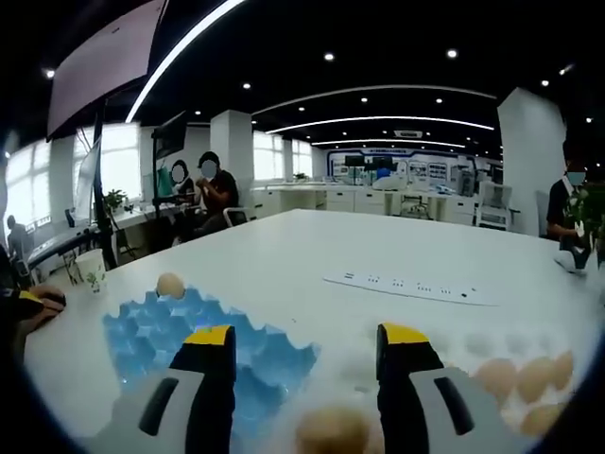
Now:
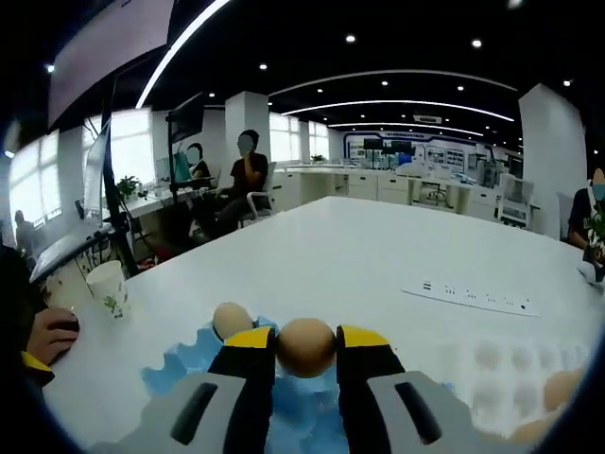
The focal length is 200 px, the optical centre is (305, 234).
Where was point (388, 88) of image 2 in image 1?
[368, 104]
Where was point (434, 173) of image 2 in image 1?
[412, 186]
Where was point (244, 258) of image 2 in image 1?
[202, 256]
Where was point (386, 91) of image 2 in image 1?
[366, 107]
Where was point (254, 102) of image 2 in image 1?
[238, 121]
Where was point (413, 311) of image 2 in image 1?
[328, 294]
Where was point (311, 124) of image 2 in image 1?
[294, 142]
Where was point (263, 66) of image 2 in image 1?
[246, 85]
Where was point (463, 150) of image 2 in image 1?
[446, 163]
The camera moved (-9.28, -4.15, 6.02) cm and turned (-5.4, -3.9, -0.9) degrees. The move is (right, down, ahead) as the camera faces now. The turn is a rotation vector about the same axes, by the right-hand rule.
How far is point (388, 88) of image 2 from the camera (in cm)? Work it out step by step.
Same point in image 1: (368, 104)
Lens distortion: too large to triangulate
Depth by eye ~ 329.2 cm
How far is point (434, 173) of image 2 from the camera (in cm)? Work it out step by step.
Same point in image 1: (412, 186)
Lens distortion: too large to triangulate
Depth by eye ~ 237.9 cm
